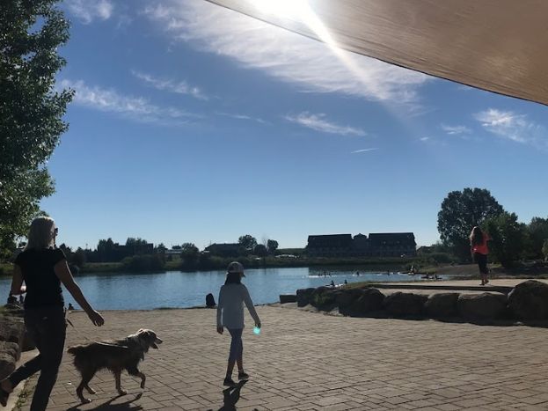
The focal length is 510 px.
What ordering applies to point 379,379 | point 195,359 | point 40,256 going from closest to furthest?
point 40,256, point 379,379, point 195,359

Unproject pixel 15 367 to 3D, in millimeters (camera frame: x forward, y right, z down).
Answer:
(7104, -3631, 2273)

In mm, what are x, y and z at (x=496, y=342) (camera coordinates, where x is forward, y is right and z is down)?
(9398, 3998, 2470)

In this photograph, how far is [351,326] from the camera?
12.6 m

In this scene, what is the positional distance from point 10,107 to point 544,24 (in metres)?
15.5

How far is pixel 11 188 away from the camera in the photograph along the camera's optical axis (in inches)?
707

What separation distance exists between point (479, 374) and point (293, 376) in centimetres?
245

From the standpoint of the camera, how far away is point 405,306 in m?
13.8

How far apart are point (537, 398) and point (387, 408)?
169 centimetres

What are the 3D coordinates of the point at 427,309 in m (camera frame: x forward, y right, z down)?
(13.41, 3.94, 2.68)

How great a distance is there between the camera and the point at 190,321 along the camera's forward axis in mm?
15190

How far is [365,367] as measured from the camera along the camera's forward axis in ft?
24.6

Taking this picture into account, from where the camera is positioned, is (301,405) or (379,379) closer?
(301,405)

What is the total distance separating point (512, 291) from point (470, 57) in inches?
412

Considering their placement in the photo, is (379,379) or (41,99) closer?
(379,379)

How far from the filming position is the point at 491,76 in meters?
3.28

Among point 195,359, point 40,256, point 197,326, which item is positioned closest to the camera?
point 40,256

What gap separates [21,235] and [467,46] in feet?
72.9

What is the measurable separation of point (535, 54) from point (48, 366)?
4617 millimetres

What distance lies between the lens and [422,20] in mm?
2589

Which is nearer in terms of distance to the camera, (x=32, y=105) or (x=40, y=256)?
(x=40, y=256)

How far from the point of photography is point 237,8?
250 cm

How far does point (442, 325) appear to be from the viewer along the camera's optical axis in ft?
39.6
